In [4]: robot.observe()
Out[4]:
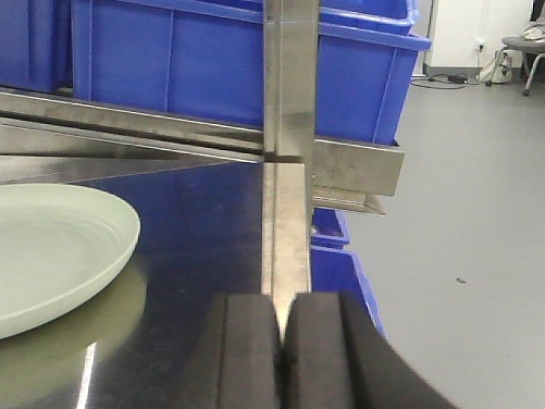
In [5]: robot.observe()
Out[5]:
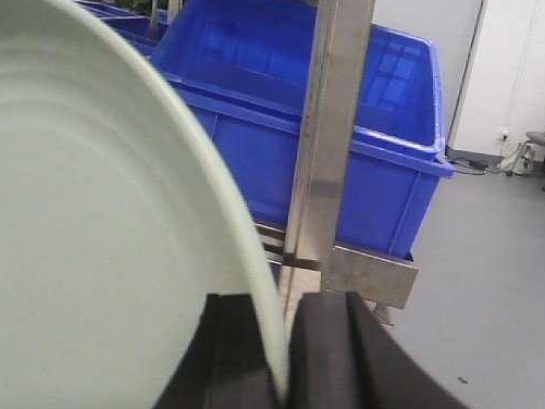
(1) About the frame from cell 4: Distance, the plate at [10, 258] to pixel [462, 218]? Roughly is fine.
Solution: 215 cm.
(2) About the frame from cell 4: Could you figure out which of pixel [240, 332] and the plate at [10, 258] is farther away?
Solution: The plate at [10, 258].
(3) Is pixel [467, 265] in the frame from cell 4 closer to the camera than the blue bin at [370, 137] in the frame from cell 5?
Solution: No.
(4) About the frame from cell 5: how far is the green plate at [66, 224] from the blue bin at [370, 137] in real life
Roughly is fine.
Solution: 60 cm.
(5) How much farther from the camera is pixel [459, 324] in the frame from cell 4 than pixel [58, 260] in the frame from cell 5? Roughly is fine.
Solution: 149 cm.
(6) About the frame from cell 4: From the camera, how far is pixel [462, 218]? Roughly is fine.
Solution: 232 cm.
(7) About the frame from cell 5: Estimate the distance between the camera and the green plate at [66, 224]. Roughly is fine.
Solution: 15 cm.
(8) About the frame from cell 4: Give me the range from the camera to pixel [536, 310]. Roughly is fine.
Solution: 172 cm.
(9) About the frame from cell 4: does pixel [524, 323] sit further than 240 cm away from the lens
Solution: No.
